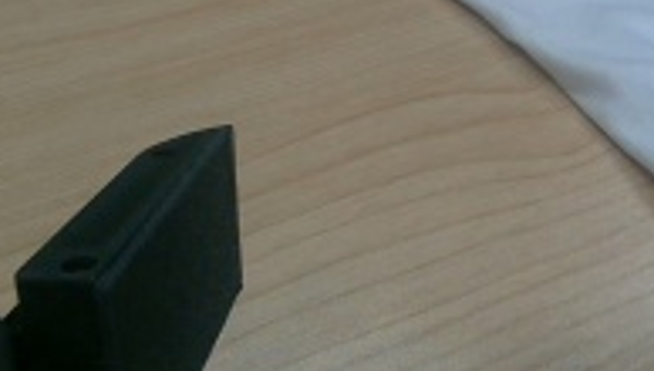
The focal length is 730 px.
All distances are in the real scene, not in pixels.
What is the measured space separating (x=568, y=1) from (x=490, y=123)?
0.05 meters

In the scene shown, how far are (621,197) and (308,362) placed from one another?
0.249 feet

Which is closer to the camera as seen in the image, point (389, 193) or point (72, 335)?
point (72, 335)

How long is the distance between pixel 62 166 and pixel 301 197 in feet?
0.21

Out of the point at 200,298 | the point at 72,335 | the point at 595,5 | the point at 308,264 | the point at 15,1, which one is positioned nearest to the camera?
the point at 72,335

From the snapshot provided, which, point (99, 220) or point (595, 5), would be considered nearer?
point (99, 220)

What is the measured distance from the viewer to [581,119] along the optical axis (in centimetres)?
17.5

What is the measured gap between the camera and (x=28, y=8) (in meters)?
0.26

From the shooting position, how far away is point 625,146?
0.16 metres

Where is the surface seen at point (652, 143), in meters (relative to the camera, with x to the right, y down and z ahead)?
(0.073, -0.009, 0.157)

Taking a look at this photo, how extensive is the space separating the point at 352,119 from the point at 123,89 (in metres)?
0.07

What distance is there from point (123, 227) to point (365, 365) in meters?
0.08

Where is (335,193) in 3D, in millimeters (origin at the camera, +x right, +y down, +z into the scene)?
(3, 2, 173)

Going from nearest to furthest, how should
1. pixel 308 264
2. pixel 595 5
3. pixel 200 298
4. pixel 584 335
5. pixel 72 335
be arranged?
1. pixel 72 335
2. pixel 200 298
3. pixel 584 335
4. pixel 308 264
5. pixel 595 5

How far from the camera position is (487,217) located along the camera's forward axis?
6.29 inches

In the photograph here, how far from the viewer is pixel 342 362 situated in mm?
143

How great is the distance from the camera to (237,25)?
229 mm

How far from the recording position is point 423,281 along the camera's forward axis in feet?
0.50

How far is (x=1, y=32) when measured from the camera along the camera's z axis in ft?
0.81

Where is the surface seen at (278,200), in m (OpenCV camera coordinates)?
(-0.011, 0.003, 0.174)

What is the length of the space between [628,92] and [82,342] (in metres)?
0.14

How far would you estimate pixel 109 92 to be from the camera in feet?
0.71

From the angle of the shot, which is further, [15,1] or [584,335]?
[15,1]
